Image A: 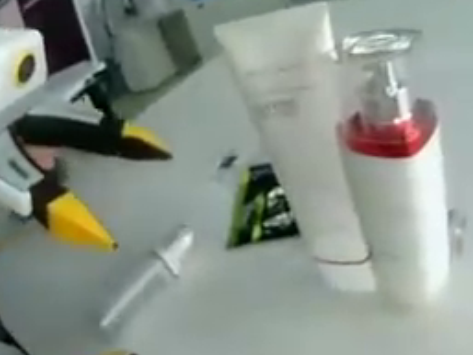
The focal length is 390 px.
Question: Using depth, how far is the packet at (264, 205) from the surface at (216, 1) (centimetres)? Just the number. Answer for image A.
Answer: 275.7

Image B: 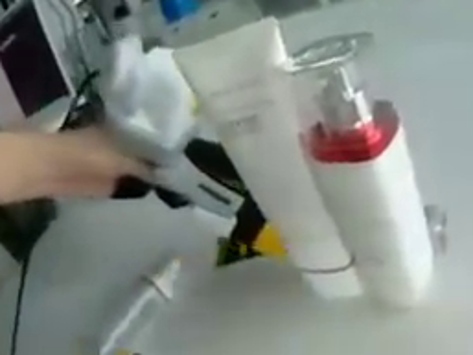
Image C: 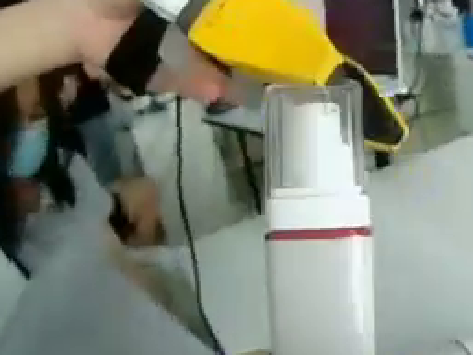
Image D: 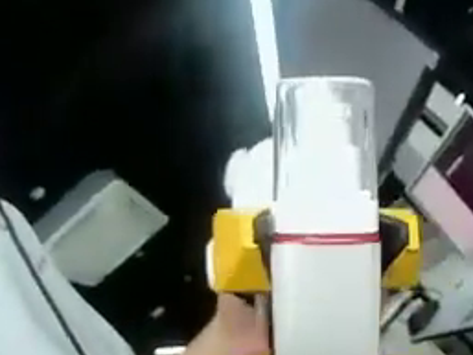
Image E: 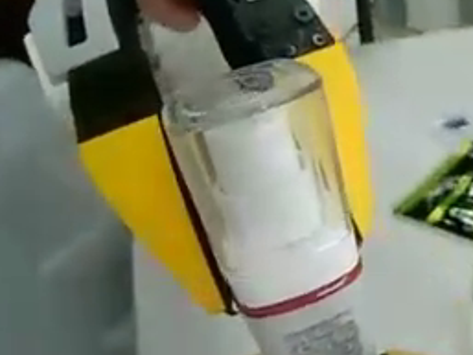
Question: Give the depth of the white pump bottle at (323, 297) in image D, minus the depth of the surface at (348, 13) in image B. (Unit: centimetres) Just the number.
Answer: -83.1

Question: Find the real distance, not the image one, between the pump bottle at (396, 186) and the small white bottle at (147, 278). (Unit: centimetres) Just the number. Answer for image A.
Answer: 23.1

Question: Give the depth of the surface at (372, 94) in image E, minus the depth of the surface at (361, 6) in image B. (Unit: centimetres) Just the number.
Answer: -50.6

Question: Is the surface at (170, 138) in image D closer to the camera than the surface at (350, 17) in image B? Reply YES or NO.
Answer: NO

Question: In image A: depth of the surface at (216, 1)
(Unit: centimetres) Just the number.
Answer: 276.4

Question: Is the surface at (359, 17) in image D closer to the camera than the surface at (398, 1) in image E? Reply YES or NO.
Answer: YES

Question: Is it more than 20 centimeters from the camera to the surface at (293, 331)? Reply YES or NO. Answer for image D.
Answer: NO

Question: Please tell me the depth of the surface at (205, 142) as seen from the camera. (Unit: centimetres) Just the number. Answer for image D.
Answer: 324.5

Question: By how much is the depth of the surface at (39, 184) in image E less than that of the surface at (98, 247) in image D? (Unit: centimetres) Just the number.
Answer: 269.6

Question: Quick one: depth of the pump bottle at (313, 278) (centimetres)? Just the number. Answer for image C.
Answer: 9.7

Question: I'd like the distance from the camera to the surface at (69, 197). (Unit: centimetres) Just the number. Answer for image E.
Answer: 32.0

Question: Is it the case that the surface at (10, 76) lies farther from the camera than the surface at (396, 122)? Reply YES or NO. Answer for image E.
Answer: NO

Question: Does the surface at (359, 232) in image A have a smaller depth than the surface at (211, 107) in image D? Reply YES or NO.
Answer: YES

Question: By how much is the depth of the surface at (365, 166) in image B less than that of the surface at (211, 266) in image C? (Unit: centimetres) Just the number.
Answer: 33.1

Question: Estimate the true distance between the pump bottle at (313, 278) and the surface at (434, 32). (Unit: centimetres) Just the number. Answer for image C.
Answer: 354.9

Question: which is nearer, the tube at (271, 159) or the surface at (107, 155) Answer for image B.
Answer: tube at (271, 159)

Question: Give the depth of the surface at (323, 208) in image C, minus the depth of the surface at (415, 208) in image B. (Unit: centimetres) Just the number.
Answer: -9.2

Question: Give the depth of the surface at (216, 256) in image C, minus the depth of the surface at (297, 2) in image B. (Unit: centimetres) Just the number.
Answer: -143.5

